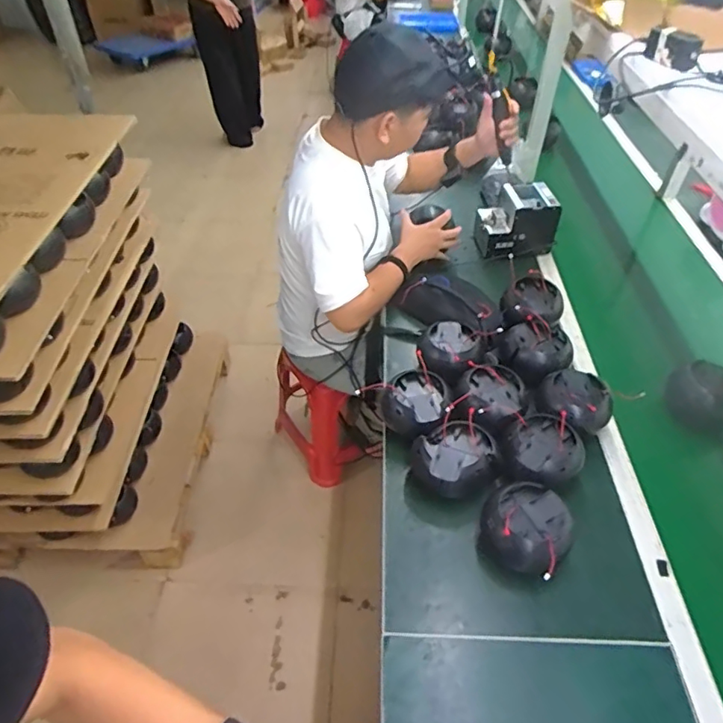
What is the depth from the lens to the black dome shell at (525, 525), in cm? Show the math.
Edges: (527, 482), (527, 576)
Physical span parallel to the image plane: about 14.4 cm
Span in pixels = 576 - 482 = 94 px
Focal length: about 530 px
Depth = focal length * physical span / span in pixels = 530 * 14.4 / 94 = 81.2 cm
